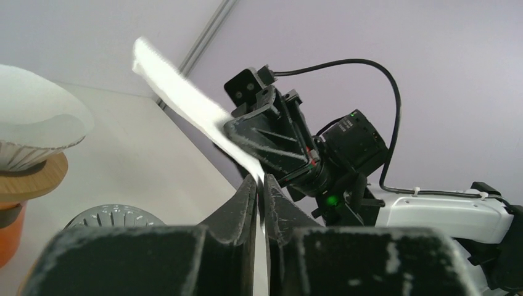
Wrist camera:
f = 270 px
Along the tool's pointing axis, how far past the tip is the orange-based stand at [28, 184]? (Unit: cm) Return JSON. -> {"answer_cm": 4.9}
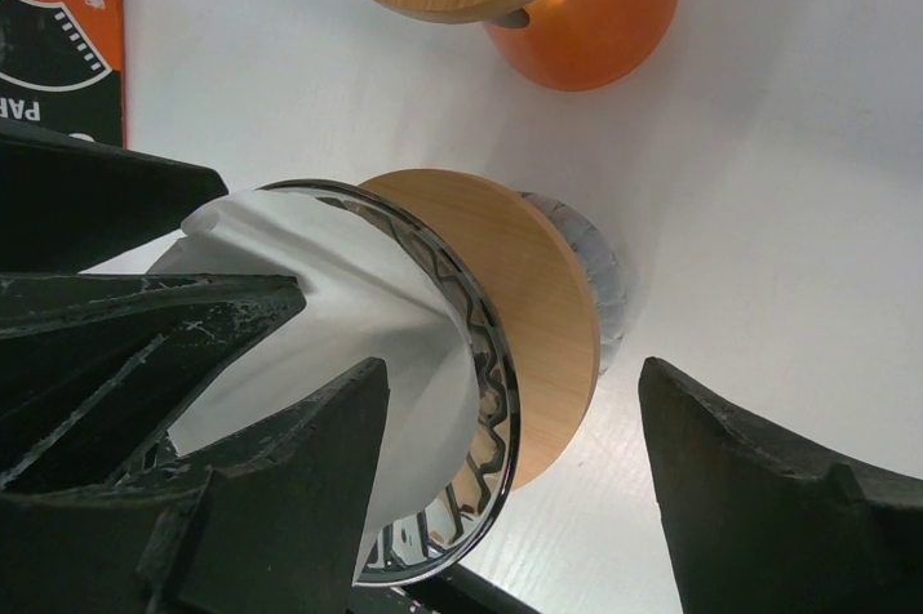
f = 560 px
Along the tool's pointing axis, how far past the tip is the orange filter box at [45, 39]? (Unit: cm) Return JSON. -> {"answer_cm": 24.1}
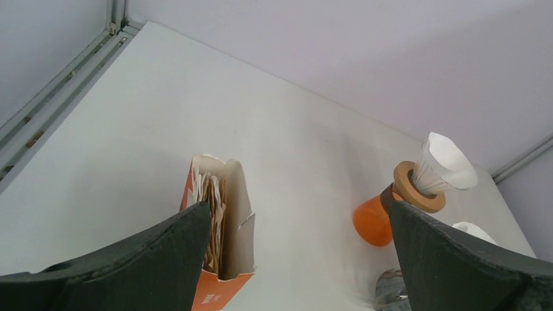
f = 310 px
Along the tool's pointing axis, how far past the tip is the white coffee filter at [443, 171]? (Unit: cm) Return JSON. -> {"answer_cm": 19.7}
